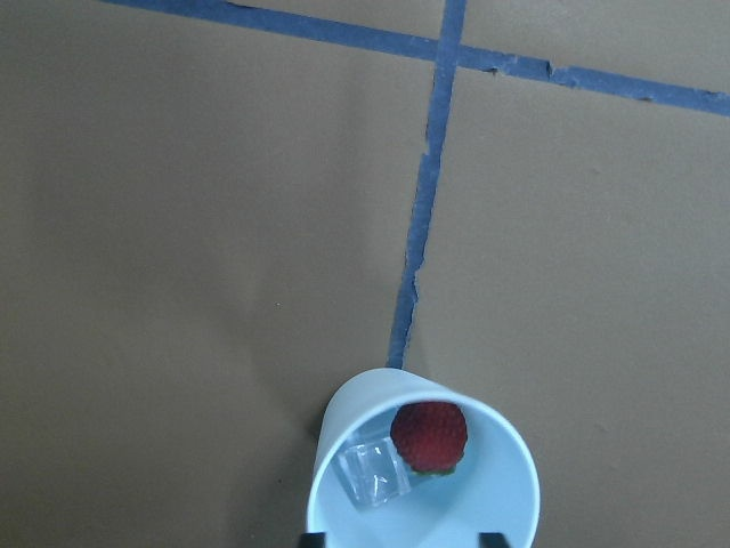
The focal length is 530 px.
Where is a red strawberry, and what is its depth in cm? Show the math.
Pixel: (431, 440)
Edges: (391, 437), (467, 437)
Apparent size = 467 - 391 = 76 px
Actual size ≈ 3.5 cm
Depth = focal length × actual size / apparent size = 530 × 3.5 / 76 = 24.4 cm
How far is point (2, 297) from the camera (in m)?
0.240
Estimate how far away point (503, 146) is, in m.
0.249
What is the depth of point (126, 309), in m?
0.244
